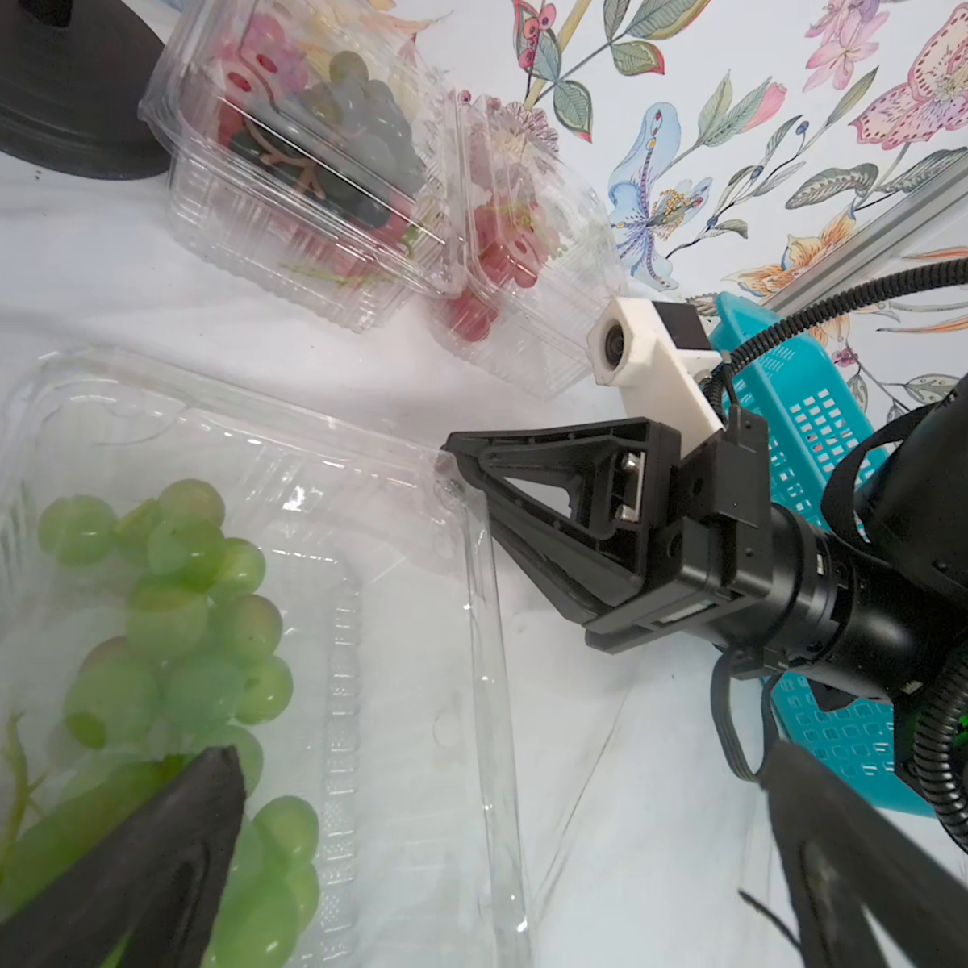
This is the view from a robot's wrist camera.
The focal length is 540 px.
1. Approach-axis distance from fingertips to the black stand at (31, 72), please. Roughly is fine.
It's 18 cm.
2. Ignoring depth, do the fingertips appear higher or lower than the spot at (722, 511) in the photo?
In the photo, the fingertips appear lower than the spot at (722, 511).
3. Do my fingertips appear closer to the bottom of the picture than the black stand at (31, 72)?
Yes.
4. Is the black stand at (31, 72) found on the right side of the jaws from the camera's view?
no
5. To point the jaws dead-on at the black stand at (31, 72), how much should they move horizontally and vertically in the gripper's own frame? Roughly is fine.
Shift 18 cm to the left and 12 cm up.
